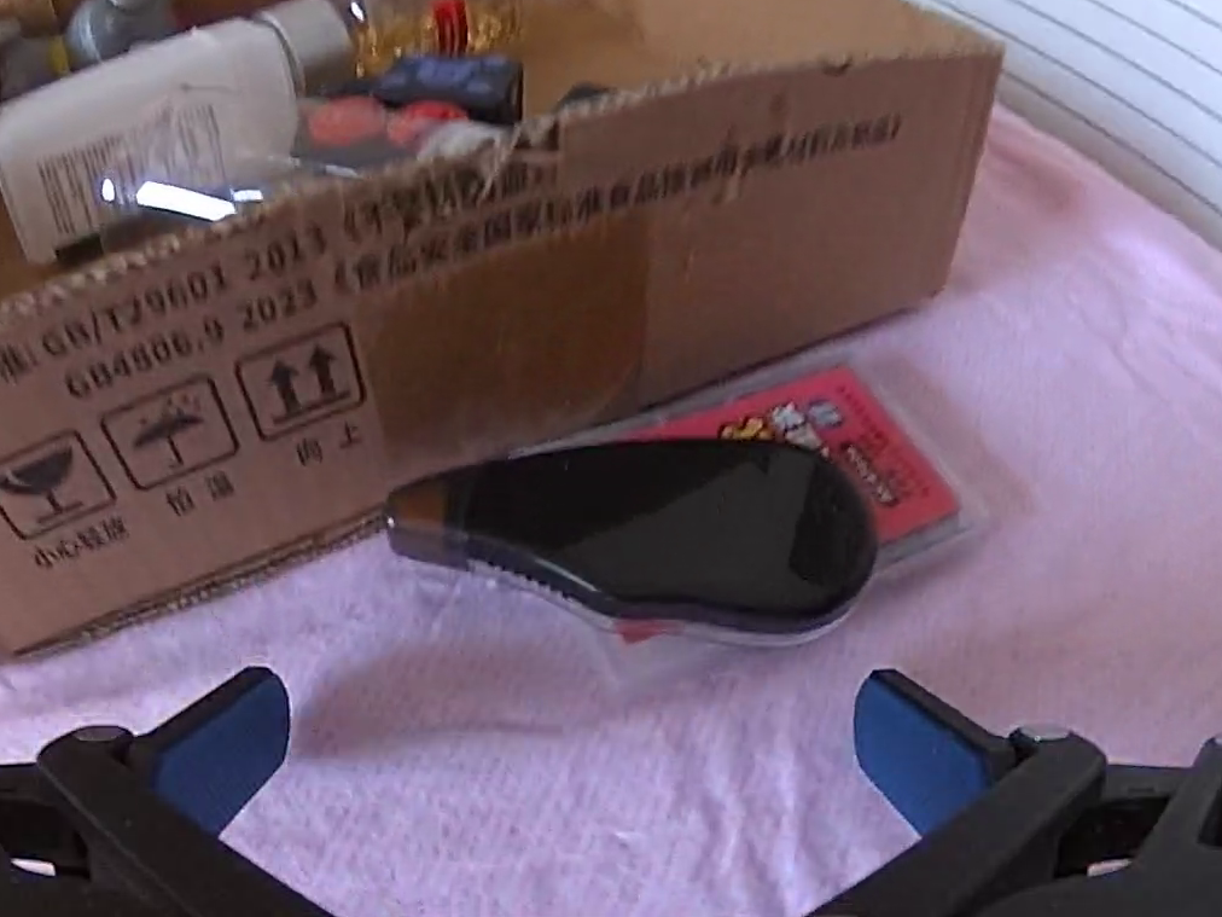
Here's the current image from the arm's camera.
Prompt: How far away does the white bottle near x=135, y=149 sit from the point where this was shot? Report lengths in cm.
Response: About 20.1cm.

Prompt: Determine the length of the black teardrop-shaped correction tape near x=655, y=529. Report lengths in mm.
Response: About 88mm.

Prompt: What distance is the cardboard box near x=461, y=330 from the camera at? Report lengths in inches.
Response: About 6.1in.

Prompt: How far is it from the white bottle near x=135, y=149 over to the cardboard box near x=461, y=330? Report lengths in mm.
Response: About 117mm.

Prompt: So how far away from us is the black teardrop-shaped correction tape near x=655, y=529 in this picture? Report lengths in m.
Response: About 0.153m.

